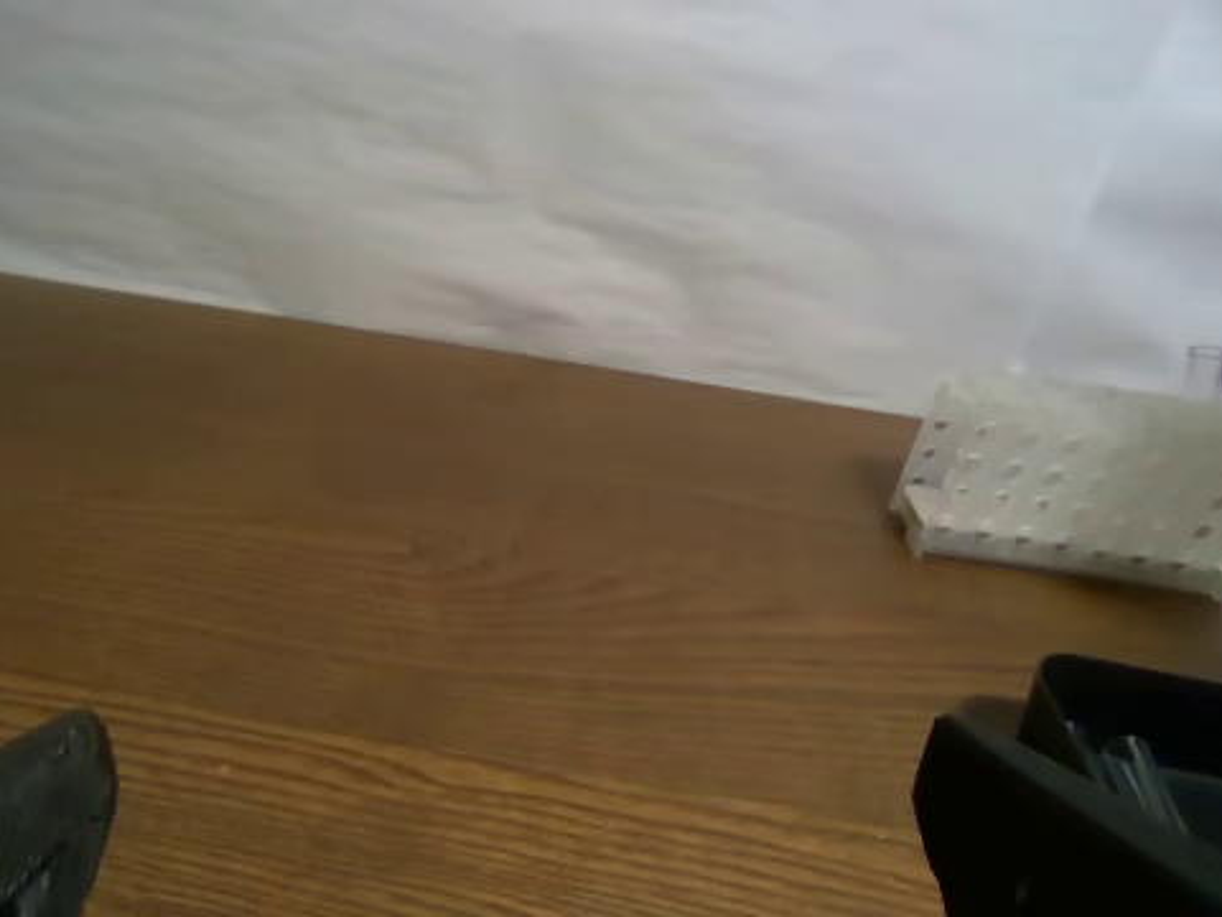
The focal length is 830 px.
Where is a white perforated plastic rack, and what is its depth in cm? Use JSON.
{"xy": [1101, 482], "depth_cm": 42.9}
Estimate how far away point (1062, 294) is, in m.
0.56
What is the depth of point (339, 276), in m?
0.63
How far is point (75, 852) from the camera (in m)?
0.09
